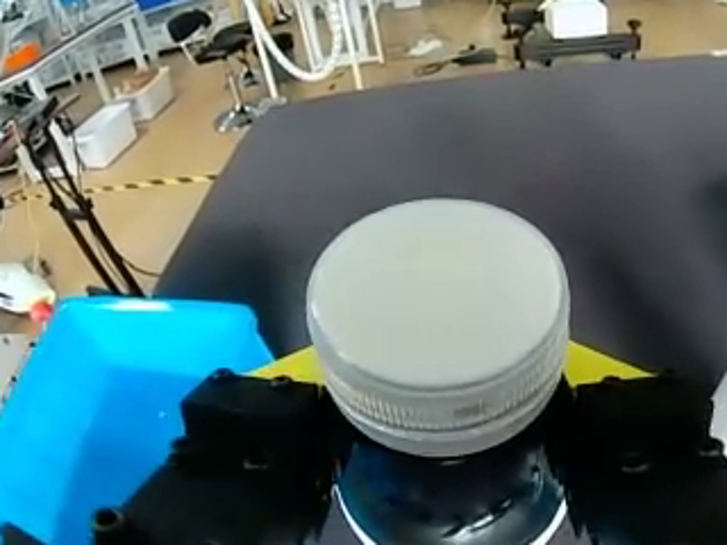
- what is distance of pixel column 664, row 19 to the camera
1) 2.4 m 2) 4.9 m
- 1) 2.4 m
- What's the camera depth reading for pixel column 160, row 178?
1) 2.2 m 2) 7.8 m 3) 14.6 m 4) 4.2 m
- 1) 2.2 m
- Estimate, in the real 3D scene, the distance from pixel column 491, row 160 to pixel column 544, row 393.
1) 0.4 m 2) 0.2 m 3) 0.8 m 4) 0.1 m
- 1) 0.4 m
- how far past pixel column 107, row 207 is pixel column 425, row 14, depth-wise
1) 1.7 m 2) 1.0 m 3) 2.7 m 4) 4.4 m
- 2) 1.0 m
